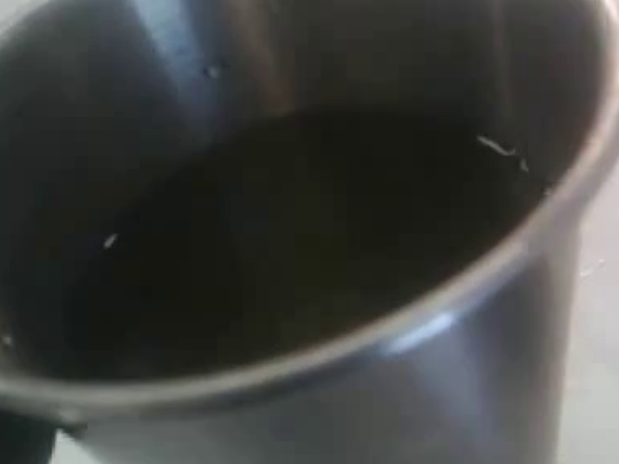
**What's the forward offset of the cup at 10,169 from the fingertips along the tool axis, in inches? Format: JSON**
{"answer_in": 0.4}

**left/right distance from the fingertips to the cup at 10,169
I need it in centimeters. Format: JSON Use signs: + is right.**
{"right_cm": -5.3}

